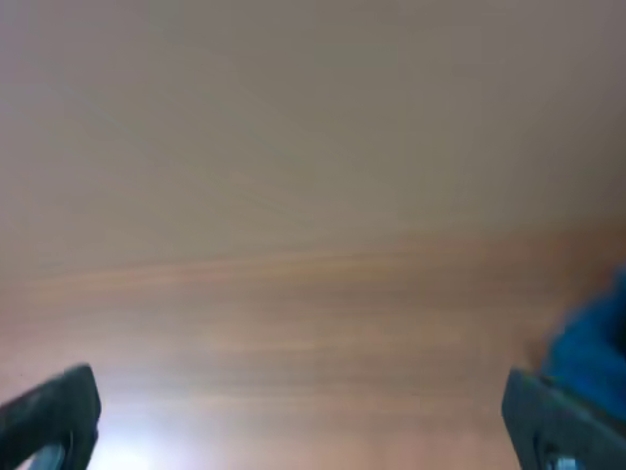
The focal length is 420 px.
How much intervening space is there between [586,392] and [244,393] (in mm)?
383

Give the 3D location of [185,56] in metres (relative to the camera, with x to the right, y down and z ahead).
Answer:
(-0.138, -0.194, 0.456)

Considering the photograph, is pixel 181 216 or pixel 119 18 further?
pixel 181 216

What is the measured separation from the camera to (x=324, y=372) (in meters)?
0.528

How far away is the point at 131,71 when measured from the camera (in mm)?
473

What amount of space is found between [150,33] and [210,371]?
41.5 cm

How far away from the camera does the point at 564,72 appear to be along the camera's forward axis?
1.466ft

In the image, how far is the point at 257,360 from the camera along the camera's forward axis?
56.0 cm

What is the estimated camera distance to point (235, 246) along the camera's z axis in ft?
2.250

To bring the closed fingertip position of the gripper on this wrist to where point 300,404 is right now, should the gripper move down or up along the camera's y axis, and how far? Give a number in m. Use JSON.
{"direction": "down", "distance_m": 0.168}

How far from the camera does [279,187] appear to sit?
0.587 m

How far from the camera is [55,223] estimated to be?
0.674 metres

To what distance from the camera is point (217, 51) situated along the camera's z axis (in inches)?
17.76

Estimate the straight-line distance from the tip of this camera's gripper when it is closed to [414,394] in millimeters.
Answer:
433

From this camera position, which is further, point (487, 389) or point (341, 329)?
point (341, 329)

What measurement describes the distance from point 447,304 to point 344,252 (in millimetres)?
178

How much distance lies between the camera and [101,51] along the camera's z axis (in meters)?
0.457

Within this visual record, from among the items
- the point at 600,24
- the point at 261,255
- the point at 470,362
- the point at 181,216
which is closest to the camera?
the point at 600,24

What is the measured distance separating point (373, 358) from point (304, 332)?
0.333 feet

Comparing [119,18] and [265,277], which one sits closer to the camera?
[119,18]

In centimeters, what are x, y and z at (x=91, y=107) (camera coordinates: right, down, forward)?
(-27.0, -15.5, 51.0)

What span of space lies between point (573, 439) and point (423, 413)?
0.433 metres

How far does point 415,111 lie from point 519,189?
19.5cm

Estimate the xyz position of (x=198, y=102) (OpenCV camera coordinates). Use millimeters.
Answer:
(-135, -156, 497)

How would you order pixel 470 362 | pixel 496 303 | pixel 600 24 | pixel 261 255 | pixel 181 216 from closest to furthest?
pixel 600 24
pixel 470 362
pixel 496 303
pixel 181 216
pixel 261 255

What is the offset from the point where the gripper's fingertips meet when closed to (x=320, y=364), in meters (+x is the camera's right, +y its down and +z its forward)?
(0.010, 0.130, 0.442)

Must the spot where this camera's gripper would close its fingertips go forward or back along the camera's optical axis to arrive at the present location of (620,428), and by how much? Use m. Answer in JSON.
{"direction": "back", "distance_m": 0.029}
